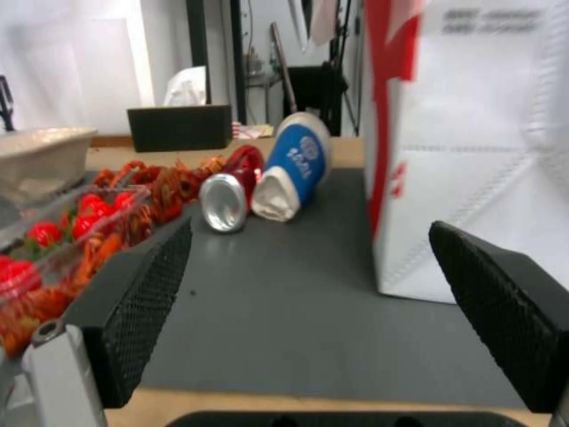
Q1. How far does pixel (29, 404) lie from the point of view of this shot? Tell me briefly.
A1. Somewhere near 6.2 centimeters.

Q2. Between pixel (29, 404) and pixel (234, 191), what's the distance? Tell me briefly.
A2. My estimate is 27.9 centimeters.

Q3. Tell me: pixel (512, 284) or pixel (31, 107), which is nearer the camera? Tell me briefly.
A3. pixel (512, 284)

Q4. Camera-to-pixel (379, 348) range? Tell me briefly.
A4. Around 20.2 centimeters.

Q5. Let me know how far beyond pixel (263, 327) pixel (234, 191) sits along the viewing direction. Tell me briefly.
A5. About 11.1 centimeters further away.

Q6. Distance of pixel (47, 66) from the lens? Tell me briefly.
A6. Its depth is about 78.0 centimeters.

